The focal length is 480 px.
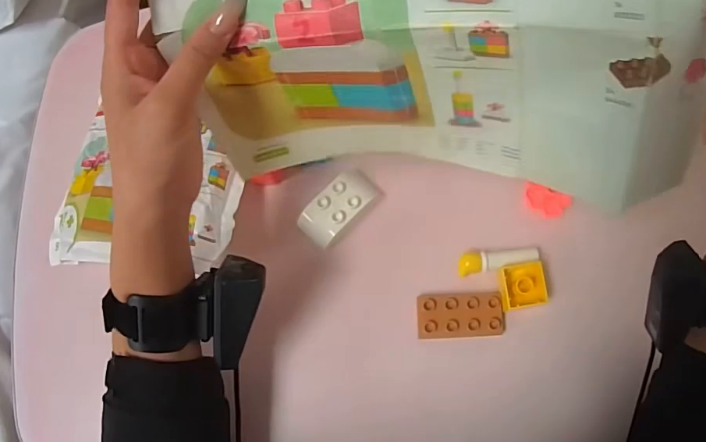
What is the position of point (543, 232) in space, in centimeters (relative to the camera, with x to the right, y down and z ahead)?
(15.0, 0.7, 35.7)

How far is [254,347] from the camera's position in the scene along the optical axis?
0.353 meters

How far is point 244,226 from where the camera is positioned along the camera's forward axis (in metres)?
0.376

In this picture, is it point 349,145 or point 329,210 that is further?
point 329,210

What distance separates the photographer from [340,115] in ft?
0.877

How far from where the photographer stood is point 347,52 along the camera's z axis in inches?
8.61

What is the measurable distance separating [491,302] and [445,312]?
3.5 cm

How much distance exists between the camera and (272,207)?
1.250 feet

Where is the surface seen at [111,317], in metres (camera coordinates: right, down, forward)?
(-0.138, 0.053, 0.244)

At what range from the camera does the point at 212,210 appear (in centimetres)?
34.8

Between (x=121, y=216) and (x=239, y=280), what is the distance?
0.078 m

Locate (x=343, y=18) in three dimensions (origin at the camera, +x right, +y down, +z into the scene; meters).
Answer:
(-0.004, -0.091, 0.202)

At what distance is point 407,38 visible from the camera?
0.203 meters

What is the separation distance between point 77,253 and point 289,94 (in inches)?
8.71

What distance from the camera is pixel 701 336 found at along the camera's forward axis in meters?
0.231

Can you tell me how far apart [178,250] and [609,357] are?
31.6 cm

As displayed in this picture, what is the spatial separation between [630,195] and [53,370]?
0.470 m

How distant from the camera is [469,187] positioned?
1.221 feet

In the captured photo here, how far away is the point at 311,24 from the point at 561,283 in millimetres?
267
